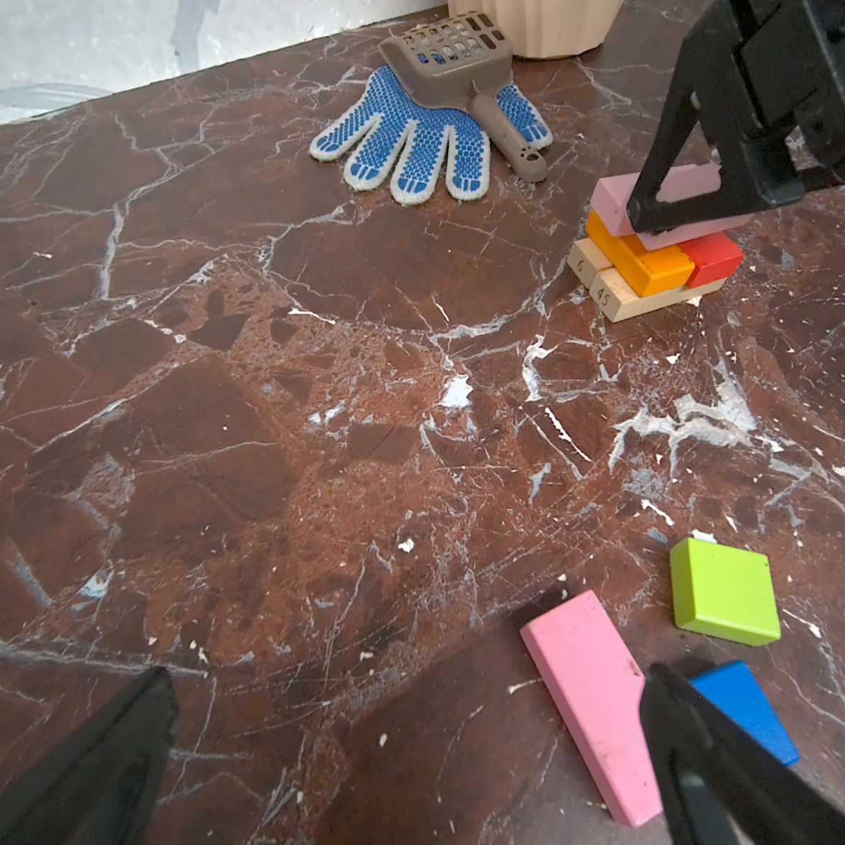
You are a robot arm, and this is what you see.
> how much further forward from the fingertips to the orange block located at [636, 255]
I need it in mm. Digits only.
198
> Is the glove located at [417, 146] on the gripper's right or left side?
right
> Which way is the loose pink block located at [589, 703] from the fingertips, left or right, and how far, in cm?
right 6.3
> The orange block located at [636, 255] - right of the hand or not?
Yep.
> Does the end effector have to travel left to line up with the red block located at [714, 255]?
Nope.
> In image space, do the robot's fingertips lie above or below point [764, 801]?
Above.
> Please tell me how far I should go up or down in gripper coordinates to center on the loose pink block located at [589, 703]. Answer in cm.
down 6.3
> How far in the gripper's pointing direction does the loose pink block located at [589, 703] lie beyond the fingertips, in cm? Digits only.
4.1
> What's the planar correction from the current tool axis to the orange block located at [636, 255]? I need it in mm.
right 125, then up 48
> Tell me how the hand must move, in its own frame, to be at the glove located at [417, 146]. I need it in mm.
right 12, then up 99, then forward 325
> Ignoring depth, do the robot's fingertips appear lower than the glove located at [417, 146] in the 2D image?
Yep.
